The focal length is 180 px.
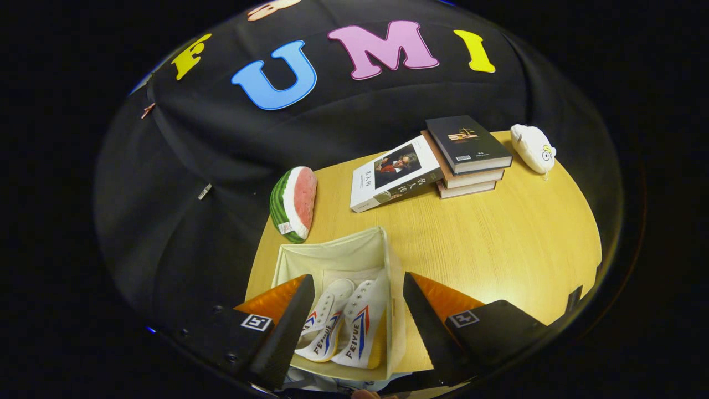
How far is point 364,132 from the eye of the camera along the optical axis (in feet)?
2.275

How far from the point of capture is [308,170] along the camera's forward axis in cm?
63.0

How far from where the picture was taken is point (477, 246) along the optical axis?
1.119ft

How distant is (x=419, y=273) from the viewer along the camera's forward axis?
0.361m

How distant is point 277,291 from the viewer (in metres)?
0.110

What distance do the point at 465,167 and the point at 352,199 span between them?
12.87 inches

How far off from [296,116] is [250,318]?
756 mm

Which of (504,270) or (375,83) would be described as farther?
(375,83)

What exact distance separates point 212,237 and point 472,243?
107.2 cm

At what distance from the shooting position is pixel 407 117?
63.6 cm

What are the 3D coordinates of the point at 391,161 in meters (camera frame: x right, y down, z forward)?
(0.095, -0.151, 0.511)

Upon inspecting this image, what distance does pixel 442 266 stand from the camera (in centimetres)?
35.0

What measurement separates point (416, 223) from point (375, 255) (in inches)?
6.76

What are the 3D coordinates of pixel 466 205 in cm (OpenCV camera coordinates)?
(27.9, -0.2, 41.8)

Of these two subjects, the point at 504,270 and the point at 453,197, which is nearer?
the point at 504,270

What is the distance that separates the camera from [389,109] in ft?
2.002

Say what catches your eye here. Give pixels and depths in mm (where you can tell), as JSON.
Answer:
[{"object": "watermelon-slice plush", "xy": [293, 204], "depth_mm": 512}, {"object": "white plush toy", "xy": [533, 147]}, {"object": "open cream fabric storage box", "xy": [332, 252], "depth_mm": 314}, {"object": "white book", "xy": [395, 180], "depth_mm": 451}]

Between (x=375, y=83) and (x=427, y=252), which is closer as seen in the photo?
(x=427, y=252)
